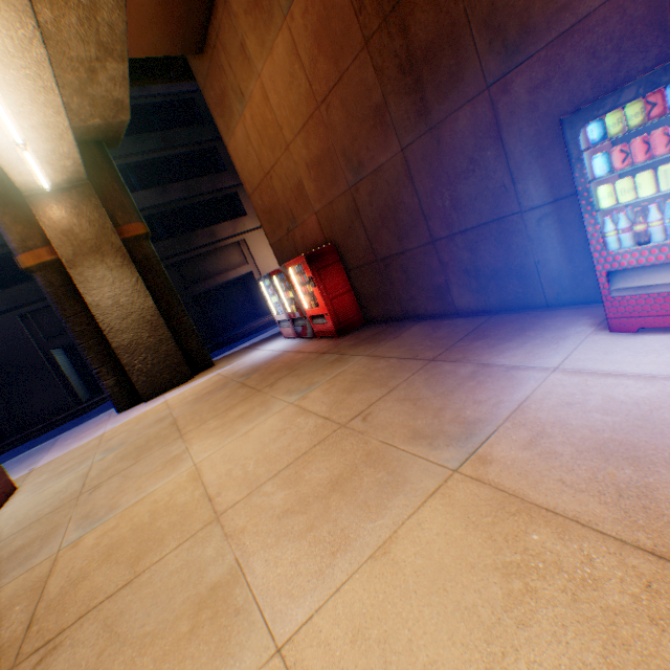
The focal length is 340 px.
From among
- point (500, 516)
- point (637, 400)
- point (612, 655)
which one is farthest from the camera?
point (637, 400)

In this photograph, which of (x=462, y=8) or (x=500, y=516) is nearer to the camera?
(x=500, y=516)

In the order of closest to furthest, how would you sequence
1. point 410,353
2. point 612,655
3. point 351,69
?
point 612,655, point 410,353, point 351,69

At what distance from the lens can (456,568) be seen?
5.73 feet

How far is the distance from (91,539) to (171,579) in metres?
1.75

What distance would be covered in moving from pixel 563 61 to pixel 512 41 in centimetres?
61

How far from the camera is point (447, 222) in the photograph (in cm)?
514

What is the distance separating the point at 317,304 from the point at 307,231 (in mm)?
1894

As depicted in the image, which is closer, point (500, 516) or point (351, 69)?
point (500, 516)

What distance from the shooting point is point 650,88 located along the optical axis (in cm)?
239

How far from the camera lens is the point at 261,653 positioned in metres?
1.74

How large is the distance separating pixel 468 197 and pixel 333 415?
352 centimetres

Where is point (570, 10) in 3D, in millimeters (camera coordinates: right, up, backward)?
(2191, 3021, -3123)

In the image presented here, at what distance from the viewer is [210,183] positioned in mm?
21641

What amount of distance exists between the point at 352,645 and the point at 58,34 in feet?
29.3

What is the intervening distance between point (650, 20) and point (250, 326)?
68.9 ft

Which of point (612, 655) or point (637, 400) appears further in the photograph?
point (637, 400)

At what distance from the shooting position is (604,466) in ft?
6.42

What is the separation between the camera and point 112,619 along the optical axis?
2.38m

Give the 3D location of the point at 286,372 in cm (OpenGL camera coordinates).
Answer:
(-98, -75, -677)

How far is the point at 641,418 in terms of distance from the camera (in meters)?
2.18

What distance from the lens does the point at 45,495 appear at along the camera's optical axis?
5543 mm

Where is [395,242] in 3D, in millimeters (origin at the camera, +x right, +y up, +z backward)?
(1113, 1712, -6191)
